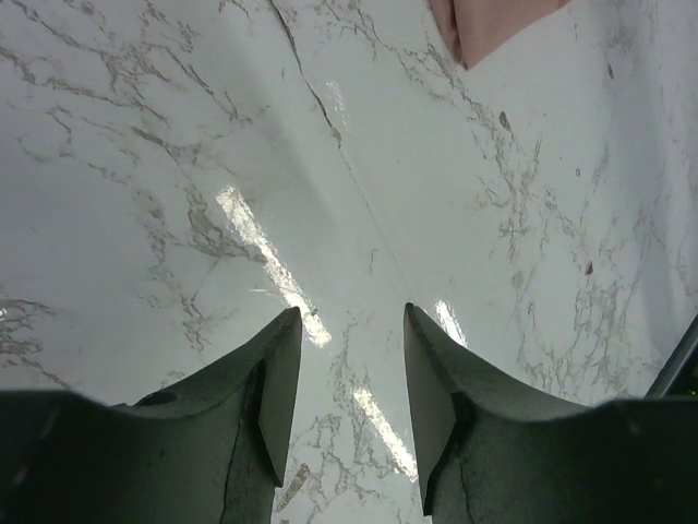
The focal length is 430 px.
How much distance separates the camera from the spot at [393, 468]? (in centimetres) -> I'd estimate 25.8 centimetres.
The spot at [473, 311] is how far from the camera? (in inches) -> It's roughly 10.8 inches from the lens.
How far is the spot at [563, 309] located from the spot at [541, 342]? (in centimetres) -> Looks like 3.5 centimetres.
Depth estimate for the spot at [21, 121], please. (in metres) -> Its depth is about 0.133 metres.
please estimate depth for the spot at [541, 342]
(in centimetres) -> Roughly 32.8 centimetres from the viewpoint.
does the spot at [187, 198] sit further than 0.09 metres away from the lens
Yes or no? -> yes
